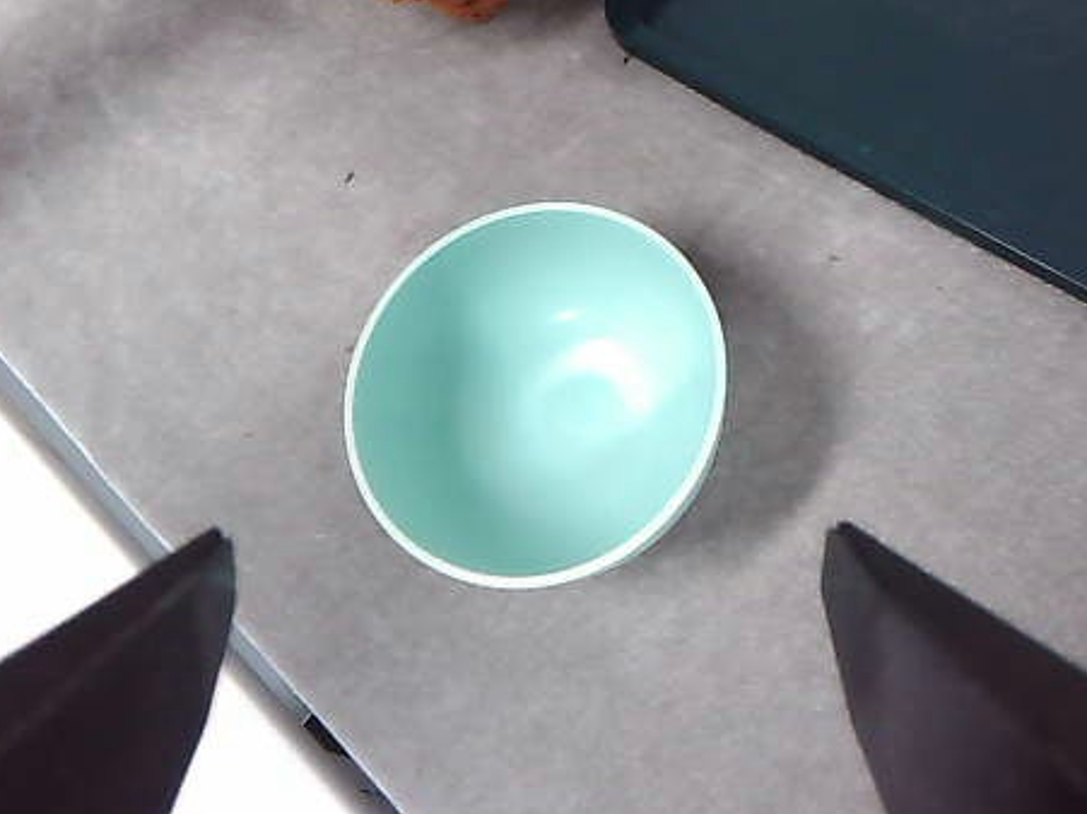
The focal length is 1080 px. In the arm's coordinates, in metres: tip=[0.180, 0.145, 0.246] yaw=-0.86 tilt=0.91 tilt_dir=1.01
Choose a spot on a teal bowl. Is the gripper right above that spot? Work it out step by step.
Teal bowl: pixel (538, 376)
Going straight down, the gripper lands at: (802, 759)
Error right in the image ~ -0.076 m
Error up in the image ~ 0.125 m
Image right, in the arm's axes = (cos(yaw), sin(yaw)) = (cos(-0.86), sin(-0.86)) = (0.652, -0.758)
Image up, in the arm's axes = (-sin(yaw), cos(yaw)) = (0.758, 0.652)
Move = error right * image right + error up * image up = -0.076 * (0.652, -0.758) + 0.125 * (0.758, 0.652) = (0.045, 0.139) m
Goal = tip + move = (0.180, 0.145) + (0.045, 0.139) = (0.225, 0.284) m
Distance to move = sqrt(0.045**2 + 0.139**2) = 0.146 m
Lined up (within 0.02 m)? 0.146 >= 0.02, so no
